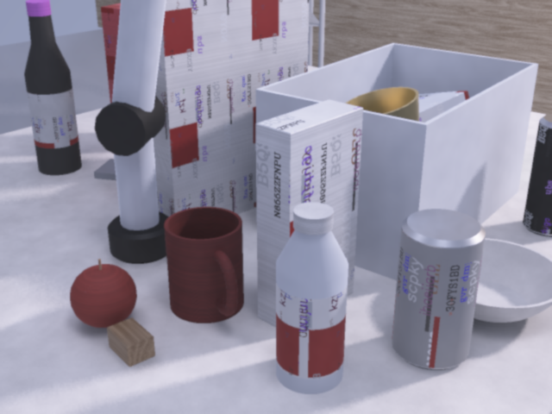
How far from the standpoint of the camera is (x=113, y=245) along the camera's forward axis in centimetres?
75.1

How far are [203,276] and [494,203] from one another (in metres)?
0.410

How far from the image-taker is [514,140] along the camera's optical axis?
2.820 ft

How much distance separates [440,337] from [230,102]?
0.371 meters

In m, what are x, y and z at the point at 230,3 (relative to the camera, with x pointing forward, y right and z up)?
(0.757, -0.049, 0.219)

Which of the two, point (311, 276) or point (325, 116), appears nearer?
point (311, 276)

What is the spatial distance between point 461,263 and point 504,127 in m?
0.328

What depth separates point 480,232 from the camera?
552 millimetres

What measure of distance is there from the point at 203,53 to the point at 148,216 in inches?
7.22

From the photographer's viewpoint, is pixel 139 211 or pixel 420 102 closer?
pixel 139 211

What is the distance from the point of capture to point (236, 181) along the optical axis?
2.776 ft

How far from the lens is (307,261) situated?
51.9cm

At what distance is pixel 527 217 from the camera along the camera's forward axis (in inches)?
32.24

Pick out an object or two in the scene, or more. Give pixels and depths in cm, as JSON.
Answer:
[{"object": "bottle", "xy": [50, 97], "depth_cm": 93.4}, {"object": "mug", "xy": [204, 264], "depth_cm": 62.5}, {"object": "can", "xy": [436, 287], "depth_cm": 55.2}, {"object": "box", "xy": [302, 173], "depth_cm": 58.1}]

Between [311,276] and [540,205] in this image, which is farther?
[540,205]

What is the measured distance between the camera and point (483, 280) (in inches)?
28.04

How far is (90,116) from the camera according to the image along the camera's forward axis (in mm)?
1225

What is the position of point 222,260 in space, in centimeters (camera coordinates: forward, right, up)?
(60.7, -4.6, -4.6)
